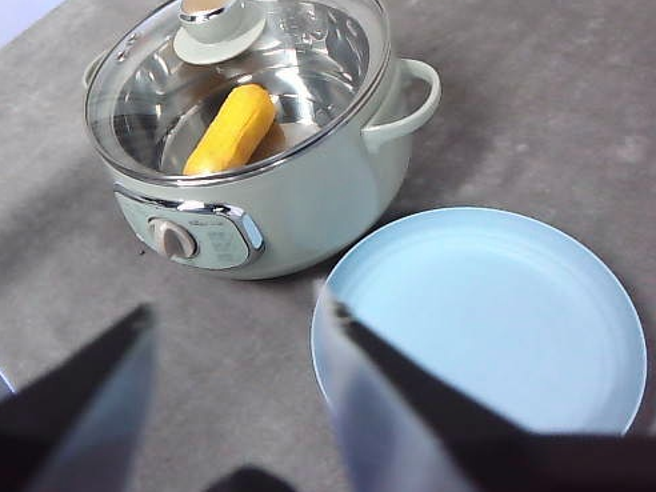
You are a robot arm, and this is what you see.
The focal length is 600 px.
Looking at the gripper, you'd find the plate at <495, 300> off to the right in this shot.
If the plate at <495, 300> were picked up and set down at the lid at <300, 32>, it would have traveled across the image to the left.
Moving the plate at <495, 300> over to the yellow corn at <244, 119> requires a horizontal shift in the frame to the left.
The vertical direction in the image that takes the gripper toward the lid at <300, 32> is up.
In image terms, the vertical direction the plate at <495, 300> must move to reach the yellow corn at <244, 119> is up.
